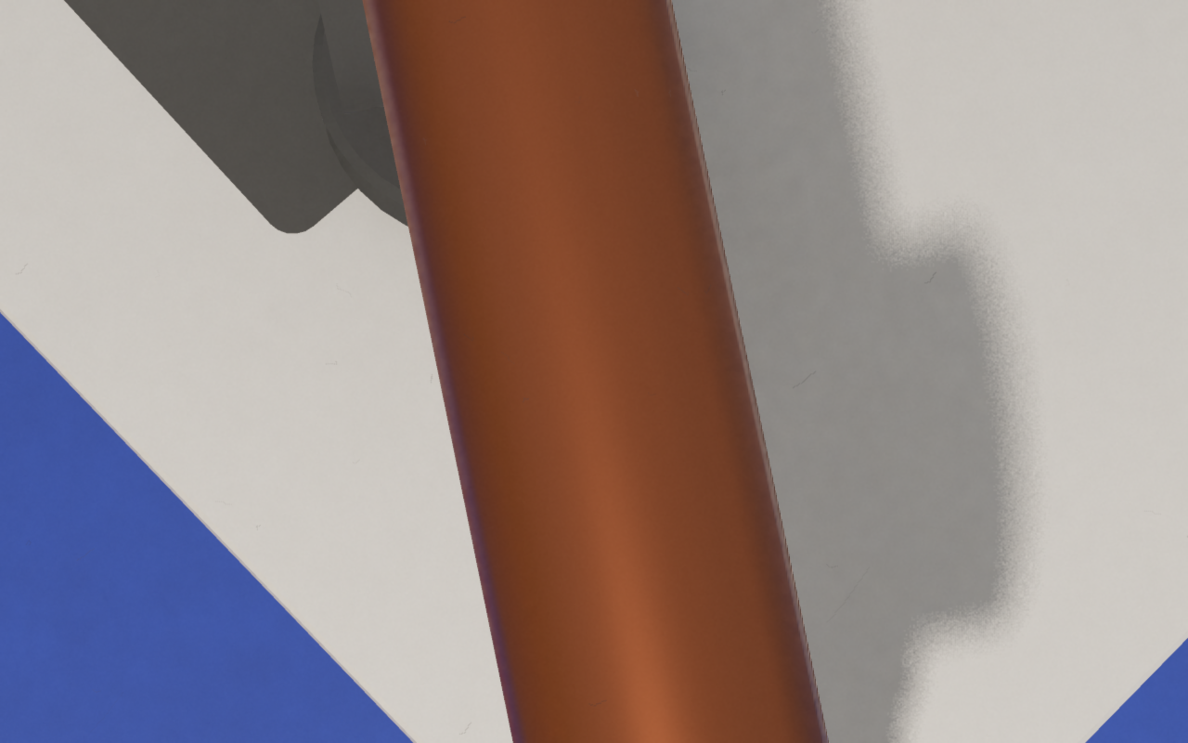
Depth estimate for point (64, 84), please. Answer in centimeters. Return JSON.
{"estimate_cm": 112.1}
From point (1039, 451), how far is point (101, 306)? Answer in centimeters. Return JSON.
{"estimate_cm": 36.7}
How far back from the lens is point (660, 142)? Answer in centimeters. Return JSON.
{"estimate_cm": 69.9}
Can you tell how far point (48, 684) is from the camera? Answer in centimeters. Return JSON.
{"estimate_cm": 191.1}
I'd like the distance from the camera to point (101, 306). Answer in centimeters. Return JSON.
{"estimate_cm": 109.8}
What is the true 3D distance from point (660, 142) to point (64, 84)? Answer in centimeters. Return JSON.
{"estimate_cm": 48.2}
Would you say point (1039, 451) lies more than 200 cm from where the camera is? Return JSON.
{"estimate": false}
